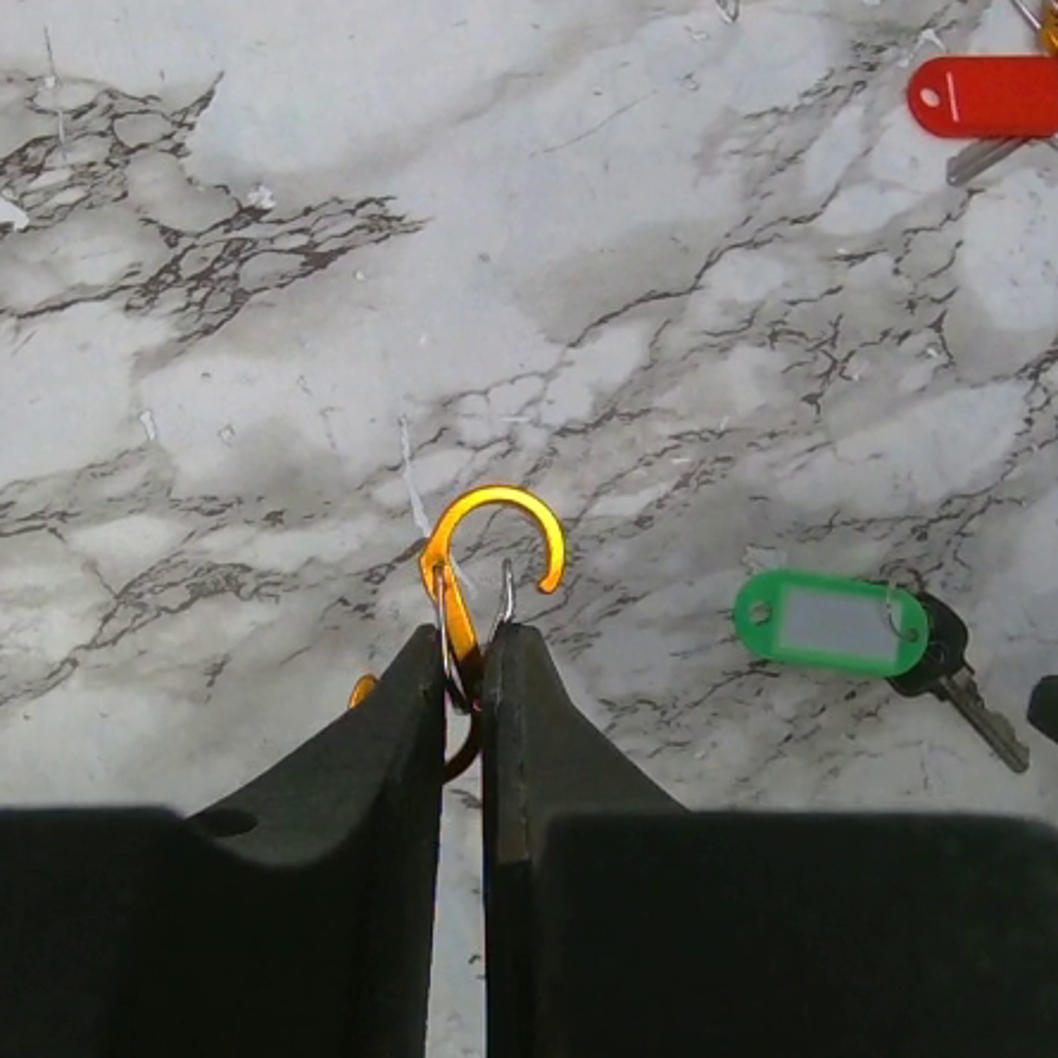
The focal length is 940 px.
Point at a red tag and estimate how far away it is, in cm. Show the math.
Position in the image: (966, 96)
Edge pixels: (994, 58), (994, 136)
Apparent span = 136 - 58 = 78 px
Real span ≈ 2.1 cm
Depth = focal length * real span / apparent span = 940 * 2.1 / 78 = 25.3 cm
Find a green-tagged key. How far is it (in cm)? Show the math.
Position in the image: (797, 619)
Edge pixels: (735, 609), (928, 638)
Apparent span = sqrt((928 - 735)^2 + (638 - 609)^2) = 195 px
Real span ≈ 4.9 cm
Depth = focal length * real span / apparent span = 940 * 4.9 / 195 = 23.6 cm
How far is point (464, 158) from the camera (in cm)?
22.5
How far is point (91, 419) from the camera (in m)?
0.205
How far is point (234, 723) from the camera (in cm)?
20.4
